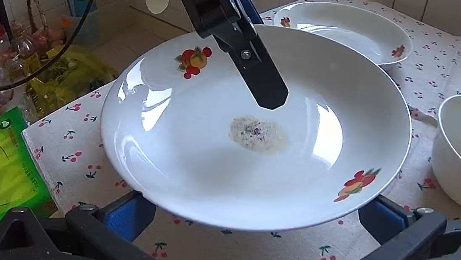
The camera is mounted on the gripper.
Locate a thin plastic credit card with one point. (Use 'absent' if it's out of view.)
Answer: absent
Locate the speckled brownish stain with one point. (Use 'absent' if it's out of view.)
Answer: (259, 136)
Where in the image do you see a white plate, and how far from the camera (in m)? (Use 'absent' if it's out of view.)
Answer: (193, 138), 0.172m
